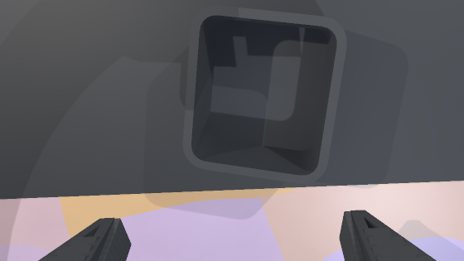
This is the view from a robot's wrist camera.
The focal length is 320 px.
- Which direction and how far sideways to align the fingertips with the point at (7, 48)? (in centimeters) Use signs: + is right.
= -19.1
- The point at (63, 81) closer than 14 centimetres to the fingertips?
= nope
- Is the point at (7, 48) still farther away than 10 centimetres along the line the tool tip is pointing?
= yep
